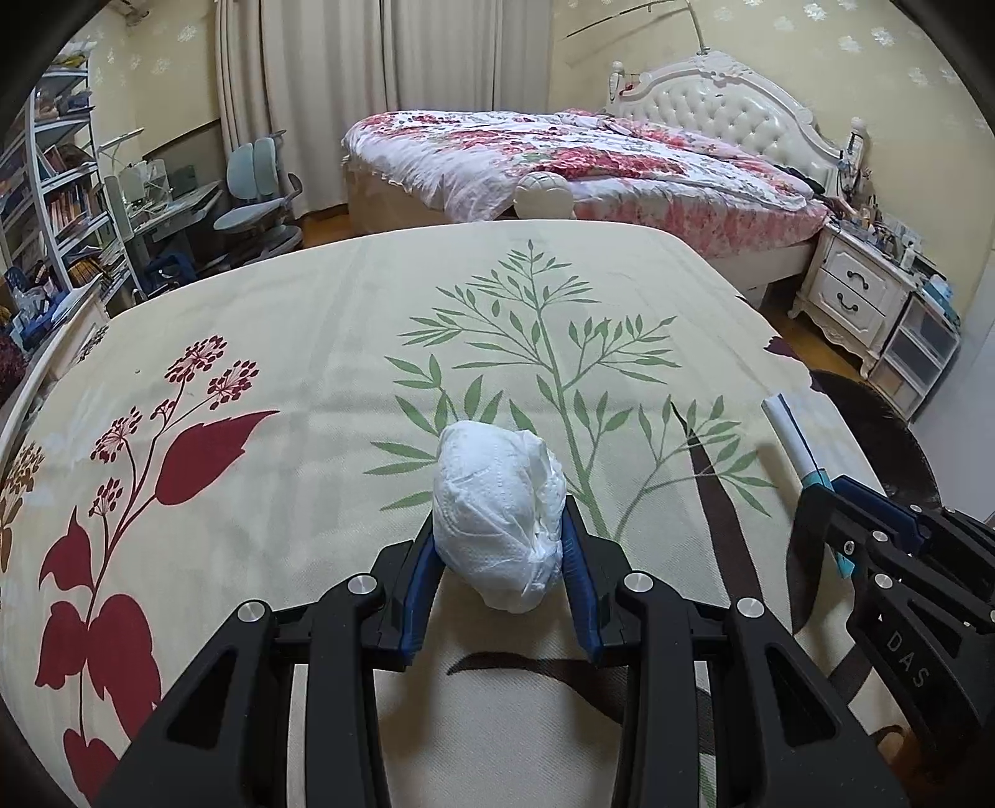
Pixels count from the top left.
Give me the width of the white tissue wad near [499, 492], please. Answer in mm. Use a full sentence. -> Width-wise, the white tissue wad near [499, 492] comes in at 34mm.
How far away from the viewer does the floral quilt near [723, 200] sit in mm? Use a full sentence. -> Seen from the camera, the floral quilt near [723, 200] lies at a depth of 746mm.
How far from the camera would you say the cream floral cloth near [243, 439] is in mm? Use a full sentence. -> Looking through the camera, the cream floral cloth near [243, 439] is about 164mm away.
